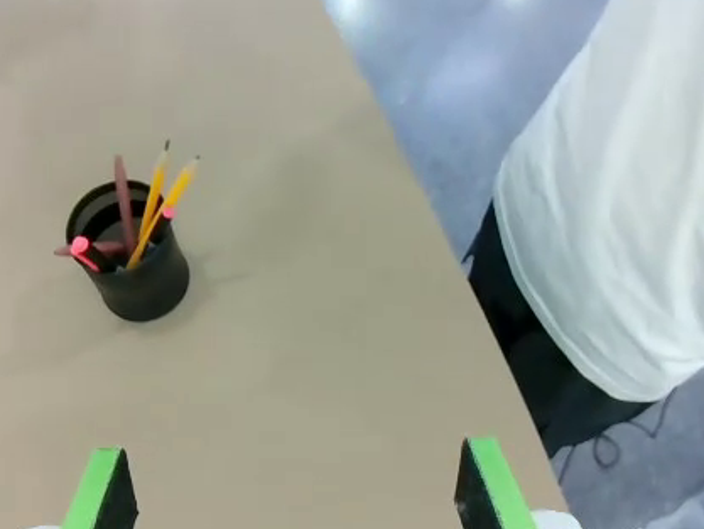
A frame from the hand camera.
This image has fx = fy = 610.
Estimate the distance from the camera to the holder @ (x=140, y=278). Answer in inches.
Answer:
Approximately 17.4 in
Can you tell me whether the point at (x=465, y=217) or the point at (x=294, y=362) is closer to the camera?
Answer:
The point at (x=294, y=362)
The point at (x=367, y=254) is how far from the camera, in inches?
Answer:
Approximately 21.7 in
